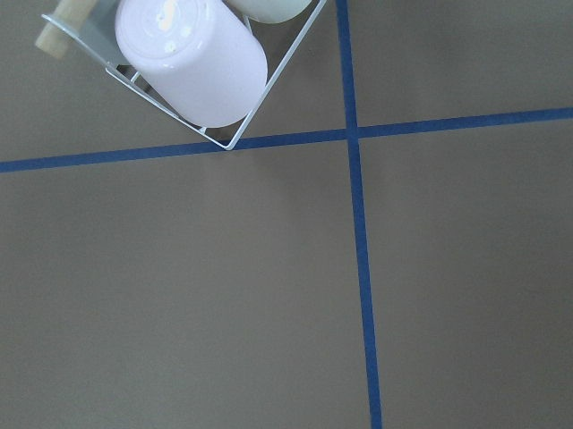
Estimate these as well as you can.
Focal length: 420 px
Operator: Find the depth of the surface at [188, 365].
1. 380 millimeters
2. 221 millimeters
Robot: 1. 380 millimeters
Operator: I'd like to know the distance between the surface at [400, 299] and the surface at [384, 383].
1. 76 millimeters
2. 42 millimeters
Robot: 1. 76 millimeters
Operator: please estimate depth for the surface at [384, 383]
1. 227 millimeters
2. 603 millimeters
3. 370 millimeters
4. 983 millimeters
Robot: 3. 370 millimeters
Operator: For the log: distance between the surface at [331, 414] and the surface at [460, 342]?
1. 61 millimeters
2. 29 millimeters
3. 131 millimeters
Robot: 3. 131 millimeters
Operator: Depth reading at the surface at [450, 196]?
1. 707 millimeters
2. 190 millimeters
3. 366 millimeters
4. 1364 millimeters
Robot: 3. 366 millimeters
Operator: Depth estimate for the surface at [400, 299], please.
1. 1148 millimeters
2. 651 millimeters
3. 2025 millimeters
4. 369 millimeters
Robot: 4. 369 millimeters
